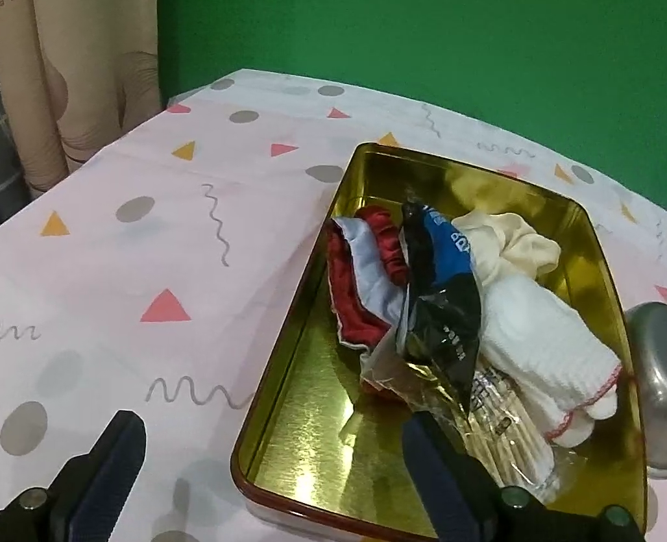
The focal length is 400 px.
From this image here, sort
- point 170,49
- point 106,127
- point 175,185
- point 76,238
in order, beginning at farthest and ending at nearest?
1. point 170,49
2. point 106,127
3. point 175,185
4. point 76,238

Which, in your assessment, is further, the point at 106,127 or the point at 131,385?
the point at 106,127

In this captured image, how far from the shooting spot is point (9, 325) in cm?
19.2

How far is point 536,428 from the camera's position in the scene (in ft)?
0.530

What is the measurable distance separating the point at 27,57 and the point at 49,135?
0.344 feet

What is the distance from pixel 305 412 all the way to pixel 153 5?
1.803 ft

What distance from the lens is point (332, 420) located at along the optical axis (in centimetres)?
18.0

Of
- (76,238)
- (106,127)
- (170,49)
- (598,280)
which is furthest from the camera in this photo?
(170,49)

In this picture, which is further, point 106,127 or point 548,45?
point 106,127

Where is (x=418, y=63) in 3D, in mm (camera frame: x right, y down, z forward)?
(111, -251, 435)

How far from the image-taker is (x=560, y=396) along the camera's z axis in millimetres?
157

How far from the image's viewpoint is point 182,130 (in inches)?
14.64

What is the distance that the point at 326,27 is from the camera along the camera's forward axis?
448mm

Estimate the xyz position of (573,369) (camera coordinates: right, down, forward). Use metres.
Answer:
(0.113, 0.041, 0.158)

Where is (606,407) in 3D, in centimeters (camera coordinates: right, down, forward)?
(13.4, 6.0, 15.1)

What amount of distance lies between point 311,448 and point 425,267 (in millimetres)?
99

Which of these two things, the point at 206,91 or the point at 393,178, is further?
the point at 206,91

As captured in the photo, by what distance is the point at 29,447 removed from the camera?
14.3 cm

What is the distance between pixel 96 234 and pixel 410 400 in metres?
0.240

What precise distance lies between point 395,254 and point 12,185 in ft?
2.252

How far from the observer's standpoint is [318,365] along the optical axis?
0.199 metres

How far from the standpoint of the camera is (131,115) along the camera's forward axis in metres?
0.498

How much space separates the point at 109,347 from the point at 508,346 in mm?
202
